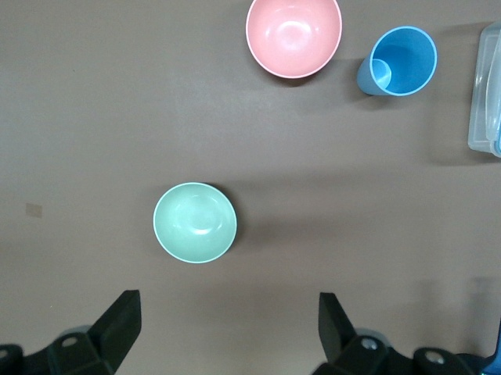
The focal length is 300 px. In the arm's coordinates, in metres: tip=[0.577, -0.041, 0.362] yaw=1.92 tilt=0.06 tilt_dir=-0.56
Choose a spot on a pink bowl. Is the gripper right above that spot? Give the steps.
Pink bowl: pixel (293, 34)
Spot straight below the gripper: (254, 190)
Gap right in the picture: about 0.063 m
Gap up in the picture: about 0.245 m
Picture right, in the arm's axes = (cos(yaw), sin(yaw)) = (cos(1.92), sin(1.92)) = (-0.342, 0.940)
Picture up, in the arm's axes = (-sin(yaw), cos(yaw)) = (-0.940, -0.342)
Move = gap right * picture right + gap up * picture up = 0.063 * (-0.342, 0.940) + 0.245 * (-0.940, -0.342) = (-0.252, -0.025) m
Goal = tip + move = (0.577, -0.041) + (-0.252, -0.025) = (0.325, -0.066) m
Length of the move = sqrt((-0.252)^2 + (-0.025)^2) = 0.253 m
Lined up (within 0.02 m)? 0.253 >= 0.02, so no
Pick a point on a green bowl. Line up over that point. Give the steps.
Green bowl: pixel (193, 215)
Spot straight below the gripper: (254, 190)
Gap right in the picture: about -0.107 m
Gap up in the picture: about -0.043 m
Picture right, in the arm's axes = (cos(yaw), sin(yaw)) = (cos(1.92), sin(1.92)) = (-0.342, 0.940)
Picture up, in the arm's axes = (-sin(yaw), cos(yaw)) = (-0.940, -0.342)
Move = gap right * picture right + gap up * picture up = -0.107 * (-0.342, 0.940) + (-0.043) * (-0.940, -0.342) = (0.077, -0.086) m
Goal = tip + move = (0.577, -0.041) + (0.077, -0.086) = (0.654, -0.127) m
Length of the move = sqrt(0.077^2 + (-0.086)^2) = 0.115 m
Lined up before moving (within 0.02 m)? 0.115 >= 0.02, so no
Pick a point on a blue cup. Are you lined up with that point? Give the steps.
Blue cup: pixel (399, 66)
Spot straight below the gripper: (254, 190)
Gap right in the picture: about 0.220 m
Gap up in the picture: about 0.191 m
Picture right, in the arm's axes = (cos(yaw), sin(yaw)) = (cos(1.92), sin(1.92)) = (-0.342, 0.940)
Picture up, in the arm's axes = (-sin(yaw), cos(yaw)) = (-0.940, -0.342)
Move = gap right * picture right + gap up * picture up = 0.220 * (-0.342, 0.940) + 0.191 * (-0.940, -0.342) = (-0.255, 0.141) m
Goal = tip + move = (0.577, -0.041) + (-0.255, 0.141) = (0.322, 0.100) m
Length of the move = sqrt((-0.255)^2 + 0.141^2) = 0.291 m
Lined up (within 0.02 m)? 0.291 >= 0.02, so no
